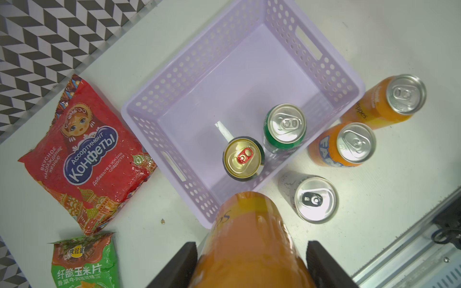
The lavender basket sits 0.358 metres from the camera.
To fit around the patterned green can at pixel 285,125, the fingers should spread 0.061 metres.
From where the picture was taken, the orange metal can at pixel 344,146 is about 0.229 metres away.
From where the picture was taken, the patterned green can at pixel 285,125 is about 0.238 metres away.
